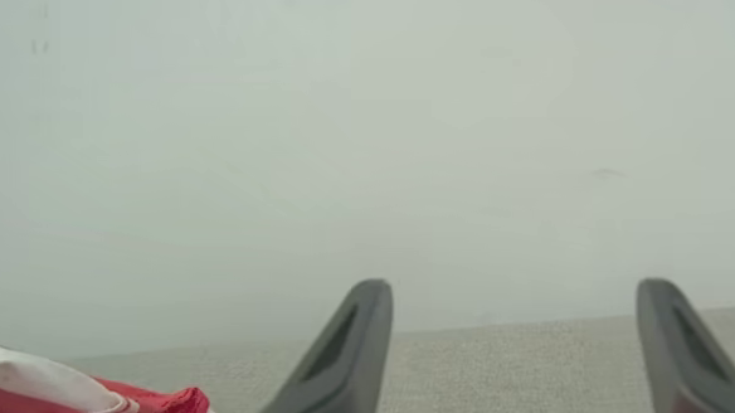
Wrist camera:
Could you check if point column 106, row 154 is closer to the camera than 10 inches? Return JSON.
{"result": false}
Could you check if point column 203, row 406 is closer to the camera than 9 inches? Return JSON.
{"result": false}
Could you check if point column 30, row 373 is closer to the camera than 20 inches? Return JSON.
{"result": true}
